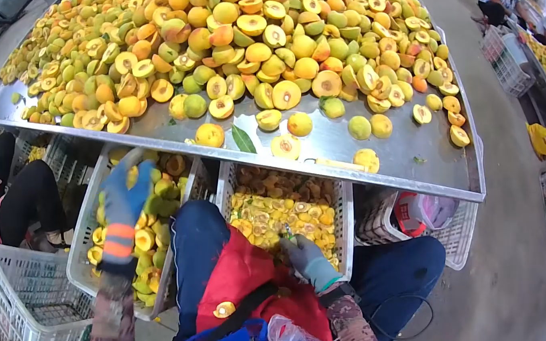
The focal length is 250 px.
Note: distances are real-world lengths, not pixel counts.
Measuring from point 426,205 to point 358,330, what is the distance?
70.0cm

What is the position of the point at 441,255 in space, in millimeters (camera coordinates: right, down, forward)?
(347, 170, 392)

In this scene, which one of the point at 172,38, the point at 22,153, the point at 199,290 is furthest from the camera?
the point at 22,153

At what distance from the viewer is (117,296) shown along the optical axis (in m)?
0.29

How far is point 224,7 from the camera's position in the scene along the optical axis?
0.48 m

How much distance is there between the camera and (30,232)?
654mm

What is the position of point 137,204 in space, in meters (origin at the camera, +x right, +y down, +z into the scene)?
(-0.220, 0.057, 0.358)

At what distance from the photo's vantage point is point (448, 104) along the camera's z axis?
58.3 centimetres

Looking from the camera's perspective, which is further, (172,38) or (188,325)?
(172,38)

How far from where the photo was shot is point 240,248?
0.55 m

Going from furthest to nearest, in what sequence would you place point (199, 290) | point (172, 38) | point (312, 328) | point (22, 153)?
point (22, 153) → point (172, 38) → point (199, 290) → point (312, 328)

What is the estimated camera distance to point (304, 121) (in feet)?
1.79

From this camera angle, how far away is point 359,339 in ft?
1.04

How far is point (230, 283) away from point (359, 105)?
20.31 inches

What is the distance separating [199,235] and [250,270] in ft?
0.45

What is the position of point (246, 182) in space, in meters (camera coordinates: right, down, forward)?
(-0.088, 0.039, 0.817)

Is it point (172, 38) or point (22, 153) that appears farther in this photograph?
point (22, 153)

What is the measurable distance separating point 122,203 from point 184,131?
0.27m

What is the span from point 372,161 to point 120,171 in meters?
0.50

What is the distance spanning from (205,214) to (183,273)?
143 mm

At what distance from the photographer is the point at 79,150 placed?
2.914 feet

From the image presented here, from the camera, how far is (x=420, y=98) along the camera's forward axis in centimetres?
63.8

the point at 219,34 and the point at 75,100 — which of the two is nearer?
the point at 219,34
